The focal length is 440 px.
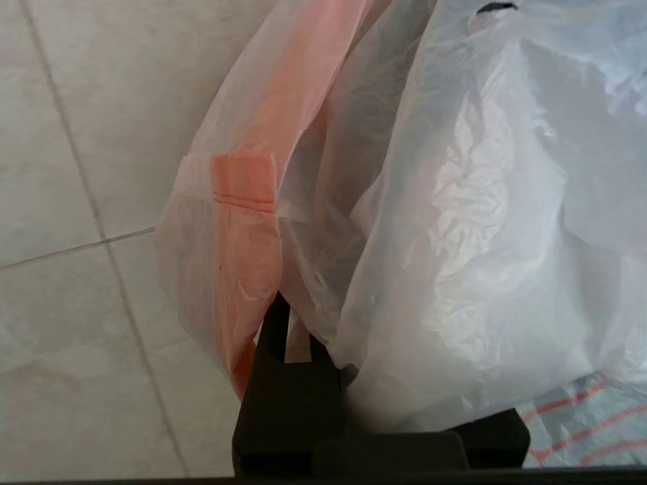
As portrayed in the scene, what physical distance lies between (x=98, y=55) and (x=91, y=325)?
200 mm

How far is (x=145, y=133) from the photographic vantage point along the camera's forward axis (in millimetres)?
320

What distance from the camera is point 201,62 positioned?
32.5 centimetres

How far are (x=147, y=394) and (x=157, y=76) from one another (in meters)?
0.258

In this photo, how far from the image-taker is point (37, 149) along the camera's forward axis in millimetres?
294

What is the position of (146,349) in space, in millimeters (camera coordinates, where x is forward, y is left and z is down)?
(356, 147, 89)

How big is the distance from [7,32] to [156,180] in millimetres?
129

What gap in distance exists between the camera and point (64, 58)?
0.950 ft

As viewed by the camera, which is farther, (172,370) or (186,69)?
(172,370)

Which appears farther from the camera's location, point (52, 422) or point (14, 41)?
point (52, 422)

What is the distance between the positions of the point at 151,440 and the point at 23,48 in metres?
0.321

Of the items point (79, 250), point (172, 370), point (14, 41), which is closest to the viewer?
point (14, 41)

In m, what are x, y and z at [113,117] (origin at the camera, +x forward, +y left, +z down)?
(0.309, 0.151, -0.090)

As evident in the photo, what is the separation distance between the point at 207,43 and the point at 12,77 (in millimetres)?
133

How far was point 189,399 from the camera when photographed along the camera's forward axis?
382mm

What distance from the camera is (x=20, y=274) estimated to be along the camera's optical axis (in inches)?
12.05

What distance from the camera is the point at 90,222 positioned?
31.8cm

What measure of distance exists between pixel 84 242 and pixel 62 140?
7.4 cm

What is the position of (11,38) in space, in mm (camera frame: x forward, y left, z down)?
(275, 202, -132)

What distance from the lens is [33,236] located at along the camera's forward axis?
0.304 meters

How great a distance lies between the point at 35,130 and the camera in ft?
0.955

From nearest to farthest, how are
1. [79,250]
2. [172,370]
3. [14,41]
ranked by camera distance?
[14,41]
[79,250]
[172,370]

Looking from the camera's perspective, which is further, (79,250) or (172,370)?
(172,370)
